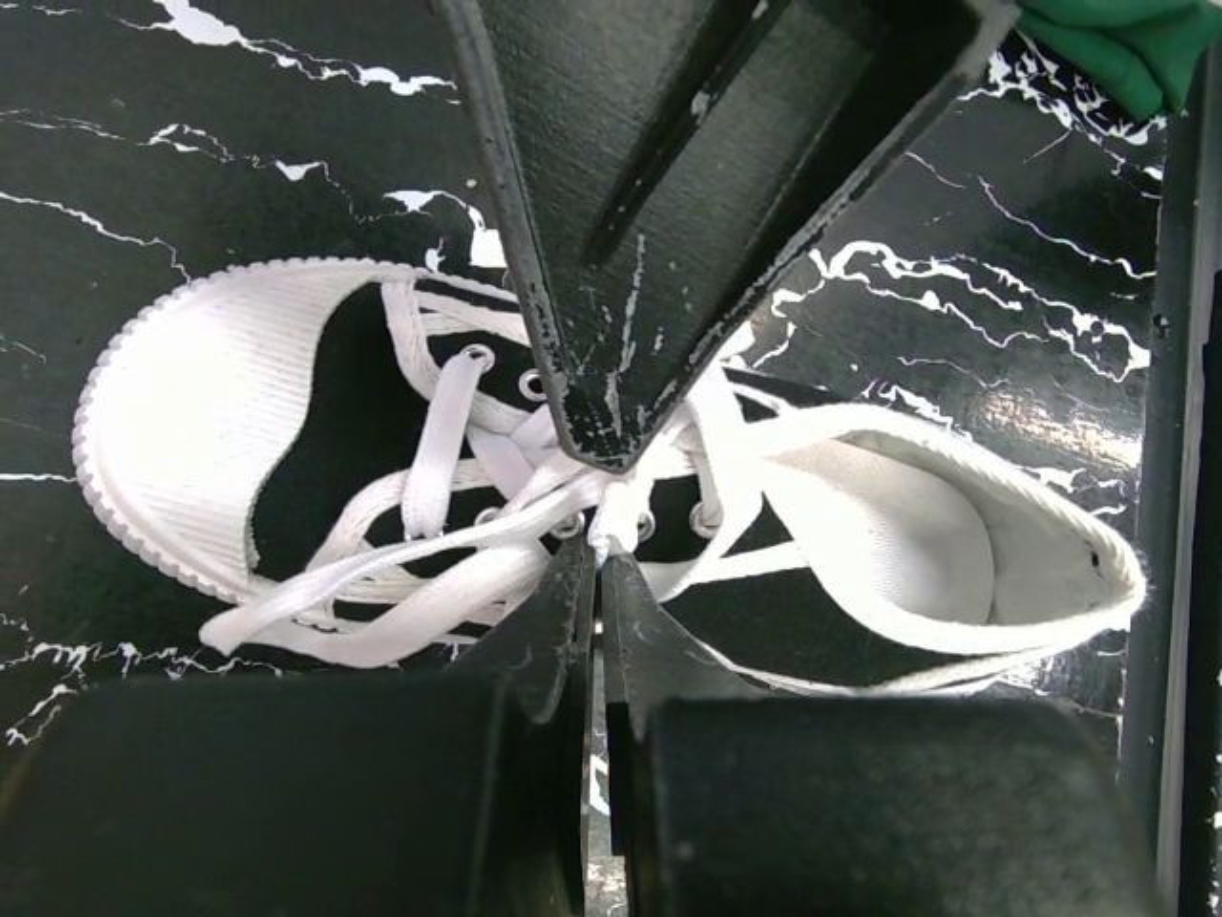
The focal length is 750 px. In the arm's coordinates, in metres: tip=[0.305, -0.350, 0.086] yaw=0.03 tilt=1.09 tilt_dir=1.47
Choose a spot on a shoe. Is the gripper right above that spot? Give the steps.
Shoe: pixel (854, 516)
Where the gripper would land: (545, 581)
Error right in the image ≈ 0.075 m
Error up in the image ≈ 0.016 m
Image right, in the arm's axes = (cos(yaw), sin(yaw)) = (cos(0.03), sin(0.03)) = (1.000, 0.030)
Image up, in the arm's axes = (-sin(yaw), cos(yaw)) = (-0.030, 1.000)
Move = error right × image right + error up × image up = 0.075 × (1.000, 0.030) + 0.016 × (-0.030, 1.000) = (0.075, 0.018) m
Goal = tip + move = (0.305, -0.350) + (0.075, 0.018) = (0.380, -0.332) m
Distance to move = √(0.075² + 0.018²) = 0.077 m
Lined up (within 0.02 m)? 0.077 ≥ 0.02, so no
